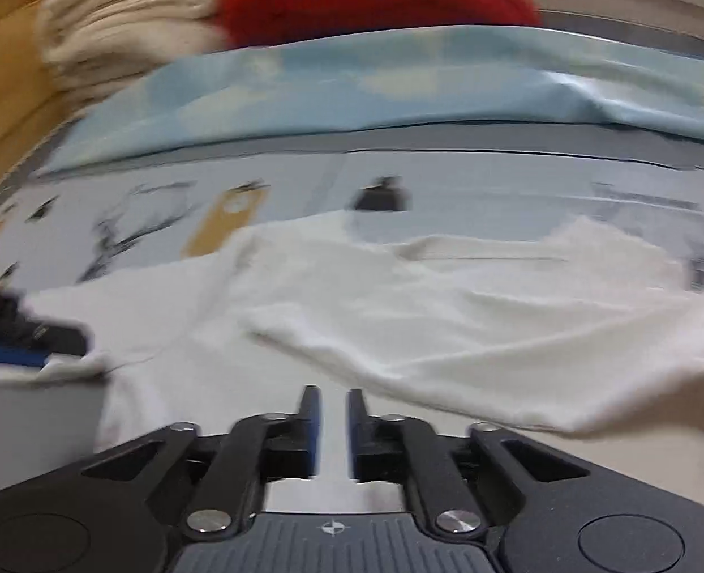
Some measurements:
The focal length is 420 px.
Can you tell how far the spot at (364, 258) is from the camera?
37.7 cm

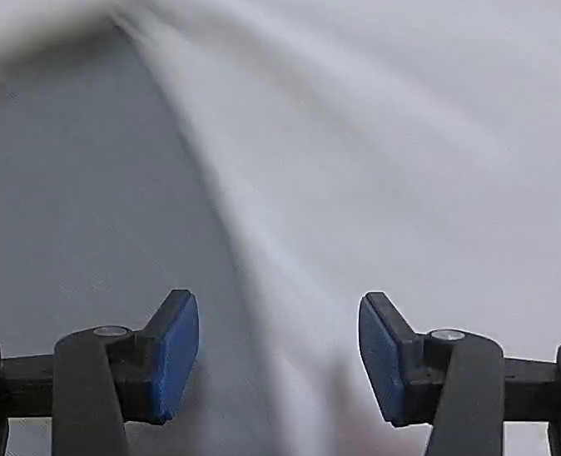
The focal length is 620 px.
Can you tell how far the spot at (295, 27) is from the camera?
27.6 cm

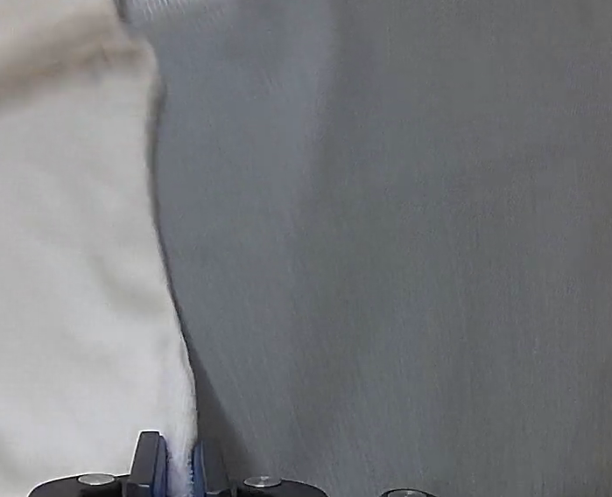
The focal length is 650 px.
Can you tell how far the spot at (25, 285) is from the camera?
27.1 cm

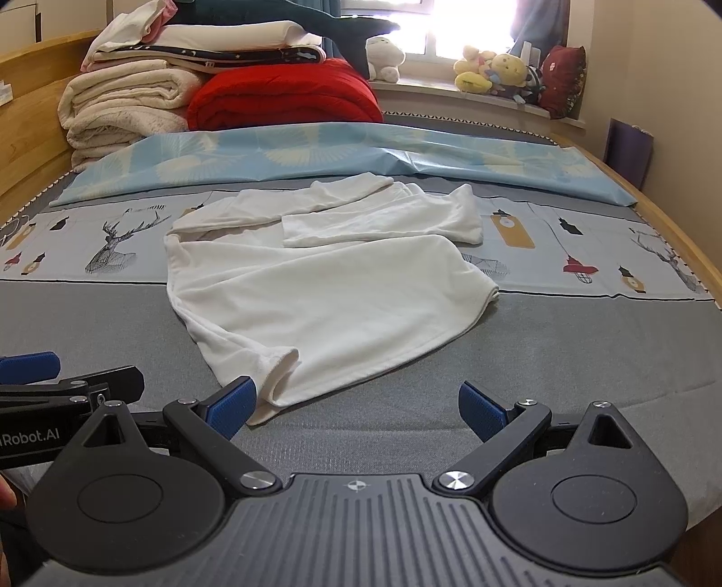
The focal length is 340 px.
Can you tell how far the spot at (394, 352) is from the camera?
35.3 cm

